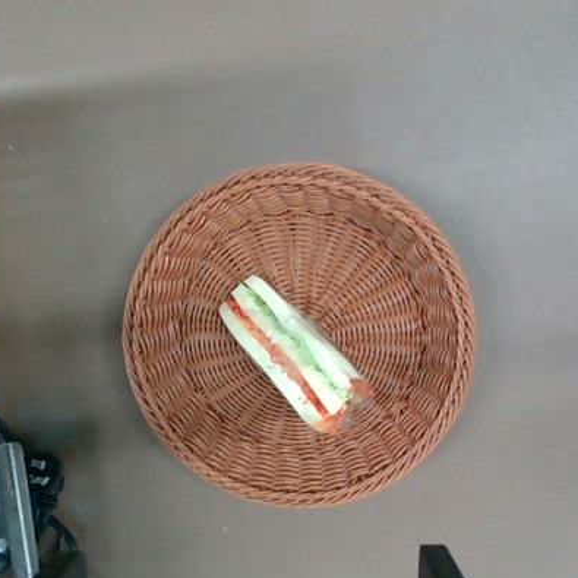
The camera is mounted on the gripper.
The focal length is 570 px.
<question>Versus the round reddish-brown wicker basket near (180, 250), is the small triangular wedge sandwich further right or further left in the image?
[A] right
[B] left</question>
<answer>[A] right</answer>
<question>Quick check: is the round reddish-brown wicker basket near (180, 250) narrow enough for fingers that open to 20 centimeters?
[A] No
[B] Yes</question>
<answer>[A] No</answer>
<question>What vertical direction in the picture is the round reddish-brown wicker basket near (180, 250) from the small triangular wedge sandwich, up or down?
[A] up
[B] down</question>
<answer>[A] up</answer>
